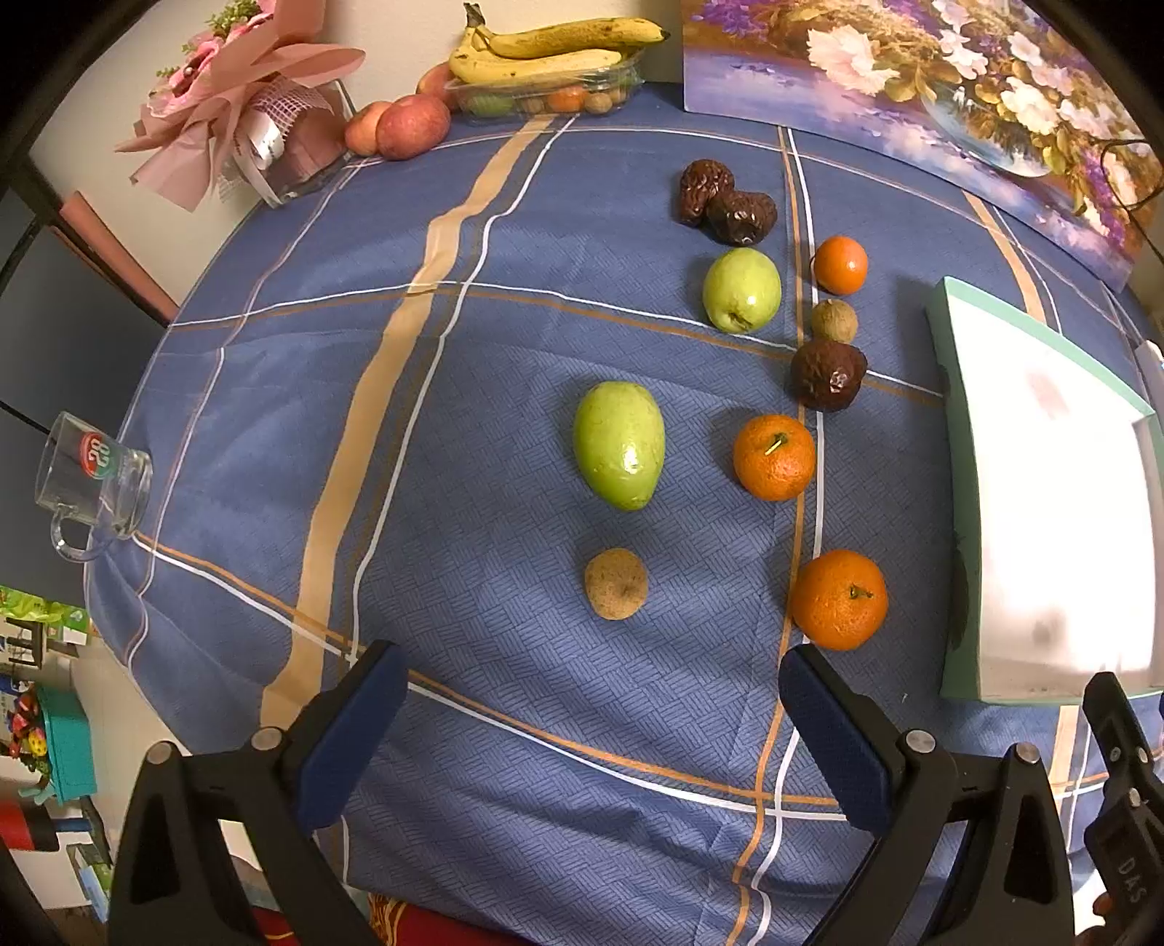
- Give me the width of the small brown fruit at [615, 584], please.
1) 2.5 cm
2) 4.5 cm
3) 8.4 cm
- 1) 2.5 cm
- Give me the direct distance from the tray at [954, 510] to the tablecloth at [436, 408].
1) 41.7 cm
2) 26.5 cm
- 2) 26.5 cm
